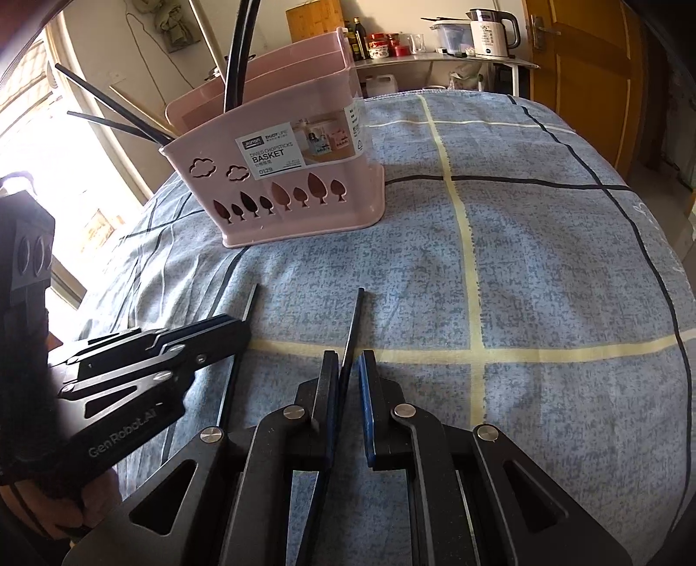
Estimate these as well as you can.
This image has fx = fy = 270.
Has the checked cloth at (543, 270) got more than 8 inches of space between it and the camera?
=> Nope
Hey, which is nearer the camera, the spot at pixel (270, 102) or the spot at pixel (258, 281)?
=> The spot at pixel (270, 102)
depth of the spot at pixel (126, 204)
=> 43.3 inches
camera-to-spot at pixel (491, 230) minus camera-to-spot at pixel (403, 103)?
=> -7.4 inches
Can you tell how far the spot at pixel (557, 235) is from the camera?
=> 5.3 inches
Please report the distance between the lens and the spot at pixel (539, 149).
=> 7.8 inches
